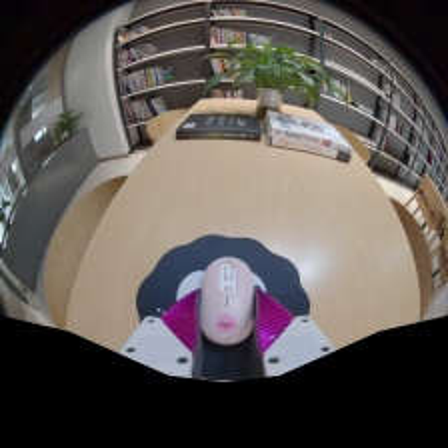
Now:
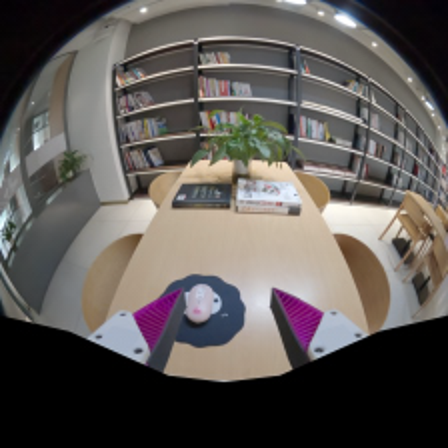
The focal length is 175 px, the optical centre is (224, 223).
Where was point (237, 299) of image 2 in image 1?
[295, 285]
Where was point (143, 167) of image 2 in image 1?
[145, 117]
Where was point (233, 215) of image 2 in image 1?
[265, 148]
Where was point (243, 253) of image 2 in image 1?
[292, 201]
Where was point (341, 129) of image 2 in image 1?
[362, 96]
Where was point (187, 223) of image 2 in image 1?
[197, 155]
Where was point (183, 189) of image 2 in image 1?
[191, 118]
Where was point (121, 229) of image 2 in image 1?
hidden
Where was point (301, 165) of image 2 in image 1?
hidden
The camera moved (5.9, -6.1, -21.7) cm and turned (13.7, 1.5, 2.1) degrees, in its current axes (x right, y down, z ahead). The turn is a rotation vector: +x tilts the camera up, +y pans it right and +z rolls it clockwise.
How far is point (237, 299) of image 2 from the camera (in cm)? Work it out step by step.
Same point in image 1: (295, 285)
Lens distortion: too large to triangulate
Depth by eye ≈ 39.8 cm
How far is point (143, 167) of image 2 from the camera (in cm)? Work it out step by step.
Same point in image 1: (145, 117)
Lens distortion: too large to triangulate
Depth by eye ≈ 216.0 cm
